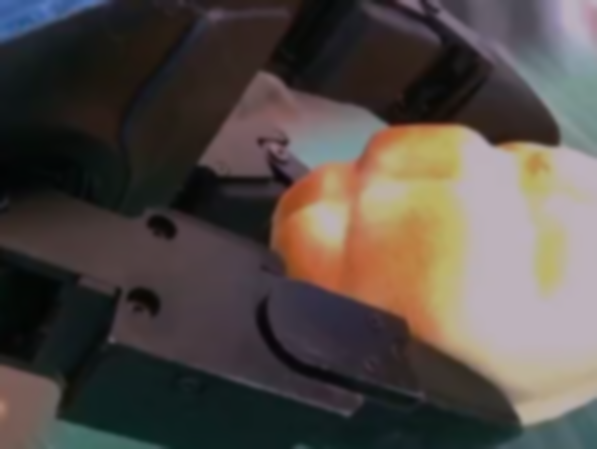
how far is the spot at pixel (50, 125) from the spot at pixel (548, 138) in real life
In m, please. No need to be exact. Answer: Roughly 0.11 m
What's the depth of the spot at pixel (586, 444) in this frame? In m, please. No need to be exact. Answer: Roughly 0.16 m
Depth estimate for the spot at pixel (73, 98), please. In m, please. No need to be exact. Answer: Roughly 0.06 m
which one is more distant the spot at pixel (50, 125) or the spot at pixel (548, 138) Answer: The spot at pixel (548, 138)
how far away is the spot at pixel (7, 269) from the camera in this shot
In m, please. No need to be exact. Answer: Roughly 0.06 m
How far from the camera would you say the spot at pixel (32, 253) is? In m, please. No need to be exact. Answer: Roughly 0.06 m
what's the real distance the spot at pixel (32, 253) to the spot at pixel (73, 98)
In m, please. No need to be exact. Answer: Roughly 0.02 m
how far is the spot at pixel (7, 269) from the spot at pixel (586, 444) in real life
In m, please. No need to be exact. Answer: Roughly 0.17 m
